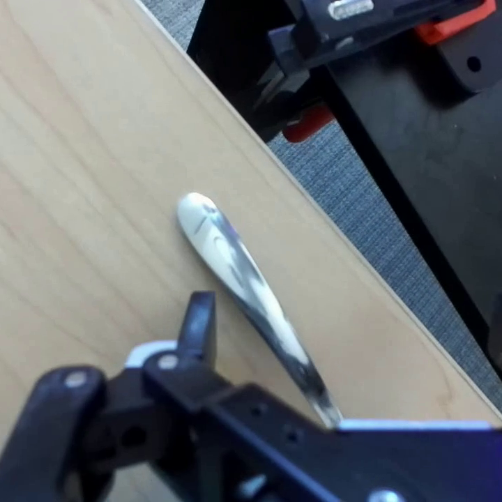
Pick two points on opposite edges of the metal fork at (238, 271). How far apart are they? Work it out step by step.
True size ~ 8.0 cm
Edge pixels: (182, 196), (328, 391)
Apparent size = sqrt((328 - 182)**2 + (391 - 196)**2) = 244 px
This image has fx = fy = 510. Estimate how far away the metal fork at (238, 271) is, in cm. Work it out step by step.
Distance = focal length * true size / apparent size = 510 * 8.0 / 244 = 16.7 cm
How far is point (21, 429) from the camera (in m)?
0.092
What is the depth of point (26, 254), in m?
0.149
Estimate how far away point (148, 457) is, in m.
0.116
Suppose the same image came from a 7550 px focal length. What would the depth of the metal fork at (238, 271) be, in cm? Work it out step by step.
Distance = focal length * true size / apparent size = 7550 * 8.0 / 244 = 247.5 cm
